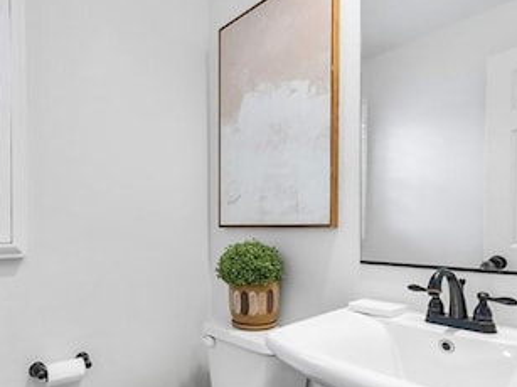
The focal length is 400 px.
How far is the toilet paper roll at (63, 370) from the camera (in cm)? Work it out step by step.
Edges: (39, 379), (87, 370)
Actual size ≈ 16.9 cm
Apparent size = √((87 − 39)² + (379 − 370)²) = 49 px
Distance = focal length × actual size ÷ apparent size = 400 × 16.9 ÷ 49 = 138.0 cm
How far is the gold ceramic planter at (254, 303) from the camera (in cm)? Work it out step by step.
Edges: (228, 305), (280, 305)
Actual size ≈ 18.7 cm
Apparent size = 280 − 228 = 52 px
Distance = focal length × actual size ÷ apparent size = 400 × 18.7 ÷ 52 = 143.8 cm
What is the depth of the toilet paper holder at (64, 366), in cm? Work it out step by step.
Edges: (28, 376), (92, 362)
Actual size ≈ 21.9 cm
Apparent size = √((92 − 28)² + (376 − 362)²) = 66 px
Distance = focal length × actual size ÷ apparent size = 400 × 21.9 ÷ 66 = 132.7 cm
